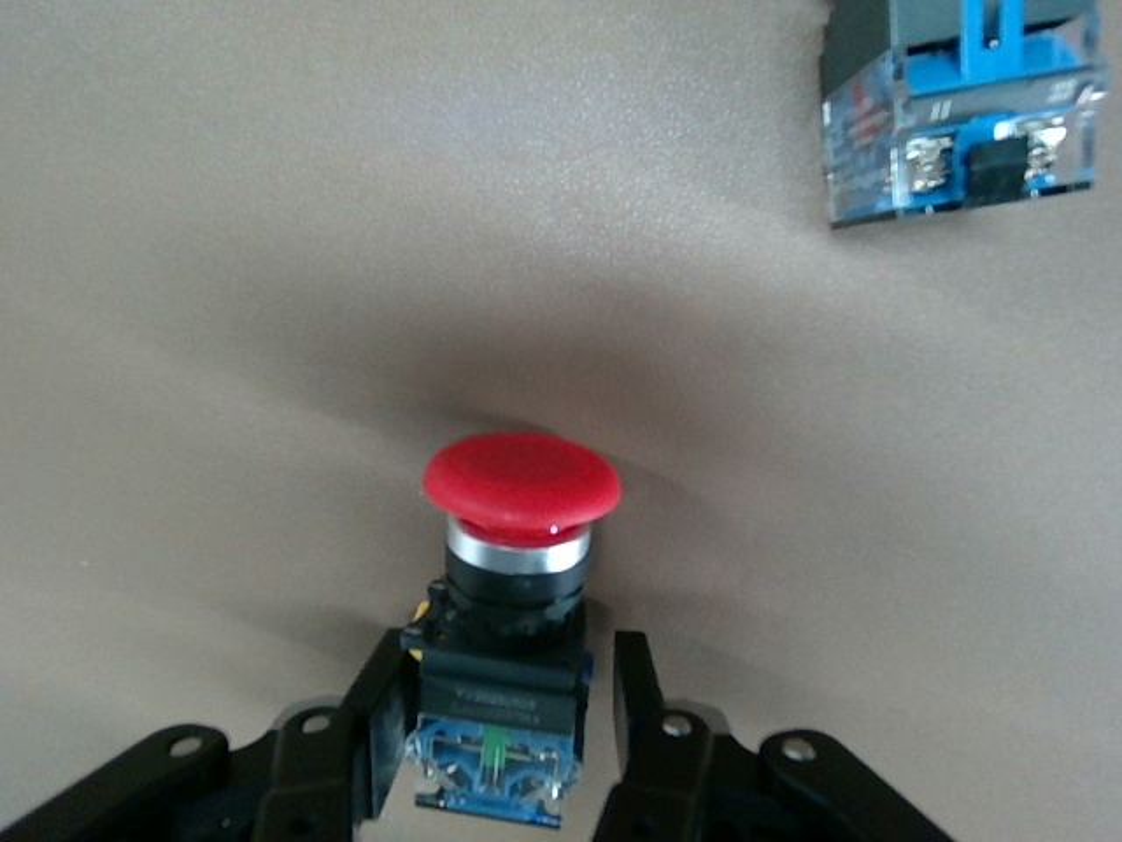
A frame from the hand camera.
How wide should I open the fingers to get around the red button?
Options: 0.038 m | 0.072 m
0.038 m
